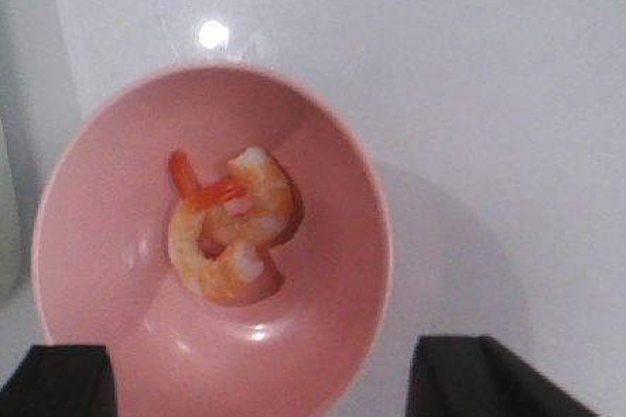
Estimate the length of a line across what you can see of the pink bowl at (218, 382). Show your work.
Real size ≈ 13.0 cm
Edge pixels: (98, 110), (332, 403)
Size in the image = sqrt((332 - 98)^2 + (403 - 110)^2) = 375 px
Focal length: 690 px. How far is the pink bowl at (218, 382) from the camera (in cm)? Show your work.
Depth = focal length * real size / size in the image = 690 * 13.0 / 375 = 23.9 cm
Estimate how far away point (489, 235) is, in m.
0.254
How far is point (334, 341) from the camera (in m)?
0.245
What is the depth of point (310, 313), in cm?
26.7
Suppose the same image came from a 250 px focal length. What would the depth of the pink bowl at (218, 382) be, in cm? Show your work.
Depth = focal length * real size / size in the image = 250 * 13.0 / 375 = 8.7 cm
